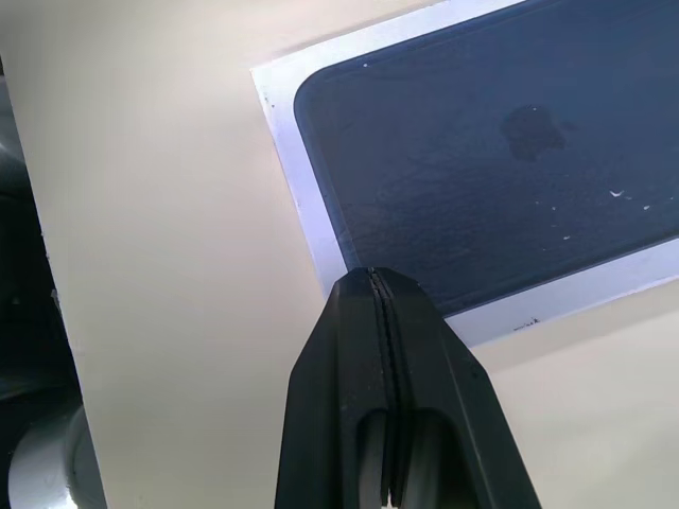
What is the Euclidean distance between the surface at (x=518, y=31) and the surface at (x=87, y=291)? approx. 14.0 cm
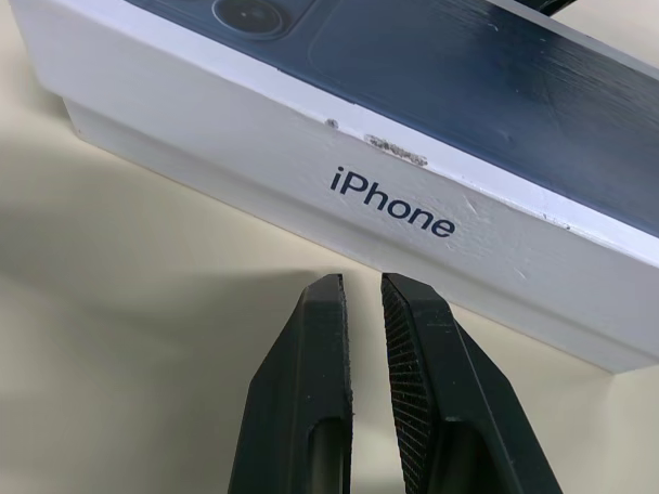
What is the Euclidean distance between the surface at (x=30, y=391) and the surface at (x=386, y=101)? approx. 10.0 cm
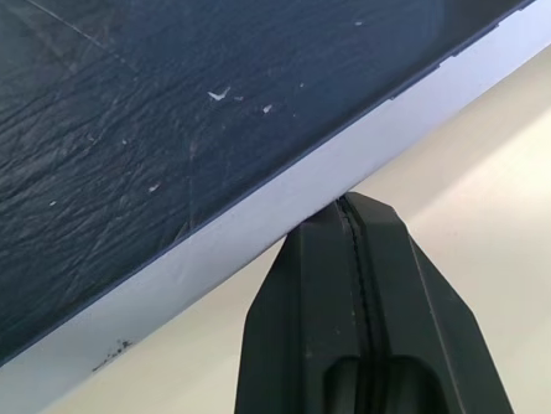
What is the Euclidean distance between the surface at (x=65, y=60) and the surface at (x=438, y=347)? approx. 6.8 cm
